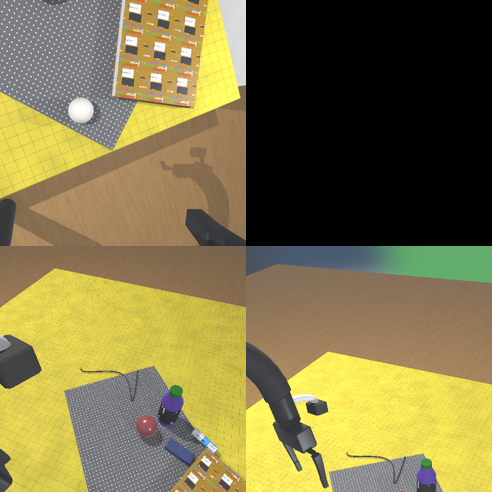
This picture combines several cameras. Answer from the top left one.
need to line up on the ball, how much each way
Give it in cm.
left by 1.7 cm and up by 4.2 cm

How should I move, left or right, to get my gripper in line with the book?
right

Robot, how far forward along the gripper's axis is the book from your fingertips (cm)?
32.0 cm

How far must you still advance to be level with the ball (cm)?
25.5 cm

